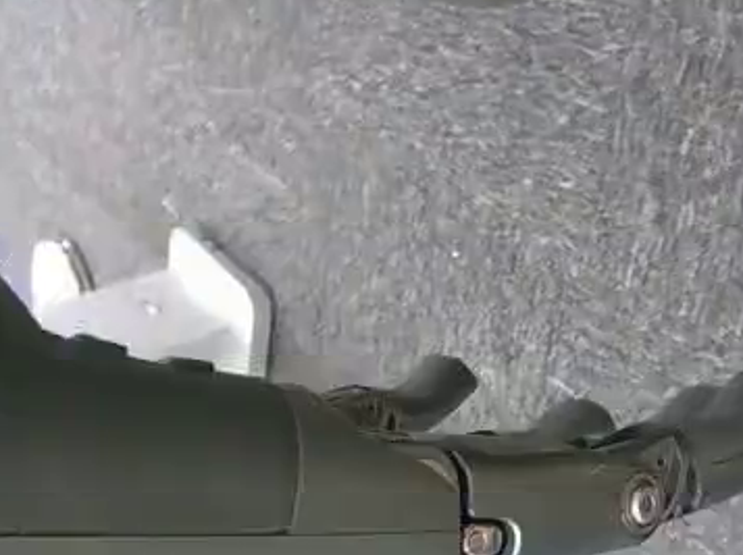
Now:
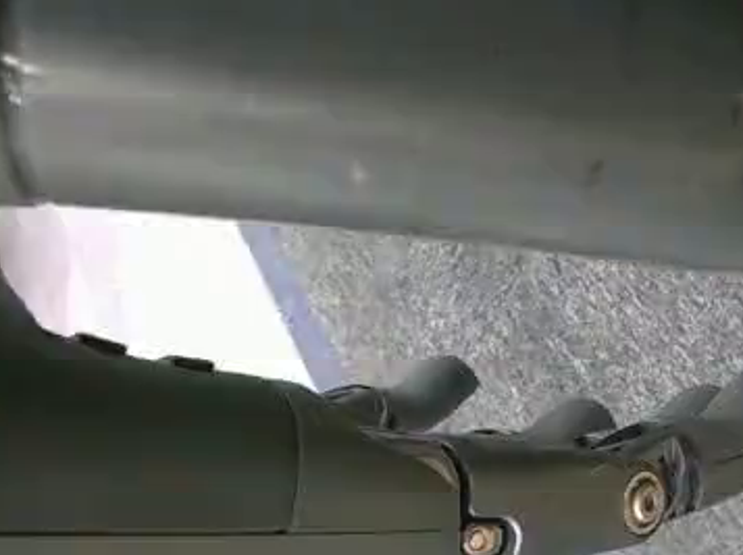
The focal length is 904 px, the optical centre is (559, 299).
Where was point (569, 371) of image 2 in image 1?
out of view
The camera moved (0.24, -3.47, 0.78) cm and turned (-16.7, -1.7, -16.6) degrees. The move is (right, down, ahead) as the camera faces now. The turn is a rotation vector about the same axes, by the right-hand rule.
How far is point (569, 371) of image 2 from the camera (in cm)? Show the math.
Same point in image 1: out of view, so can't triangulate
Estimated depth ~ 86.8 cm
